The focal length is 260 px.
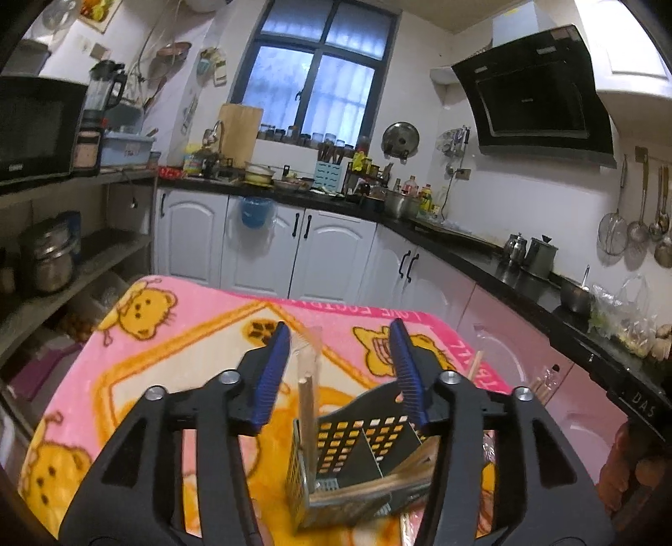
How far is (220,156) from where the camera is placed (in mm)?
1497

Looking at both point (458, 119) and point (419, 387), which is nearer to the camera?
point (419, 387)

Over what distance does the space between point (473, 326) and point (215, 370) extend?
0.66 metres

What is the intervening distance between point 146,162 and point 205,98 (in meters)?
0.81

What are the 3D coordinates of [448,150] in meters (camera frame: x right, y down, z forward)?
(0.831, -0.858, 1.639)

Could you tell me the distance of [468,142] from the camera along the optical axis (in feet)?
4.84

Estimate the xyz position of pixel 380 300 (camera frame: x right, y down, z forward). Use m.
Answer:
(0.223, 0.165, 1.267)

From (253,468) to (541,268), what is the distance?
111.7cm

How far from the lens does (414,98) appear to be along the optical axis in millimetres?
1696

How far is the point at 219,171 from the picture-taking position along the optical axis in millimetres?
1513

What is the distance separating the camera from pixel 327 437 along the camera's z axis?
0.19m

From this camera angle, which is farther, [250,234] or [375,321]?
[250,234]

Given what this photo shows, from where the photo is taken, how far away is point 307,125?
5.742ft

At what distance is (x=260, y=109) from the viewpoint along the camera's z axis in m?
1.54

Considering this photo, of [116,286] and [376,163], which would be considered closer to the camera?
[116,286]

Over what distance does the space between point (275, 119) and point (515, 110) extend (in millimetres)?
1607

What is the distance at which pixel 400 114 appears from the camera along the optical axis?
1.73 meters

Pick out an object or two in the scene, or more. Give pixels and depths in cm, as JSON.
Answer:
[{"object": "pink blanket-covered counter", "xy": [176, 336], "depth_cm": 36.9}, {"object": "perforated metal utensil caddy", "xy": [357, 471], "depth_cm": 18.1}]
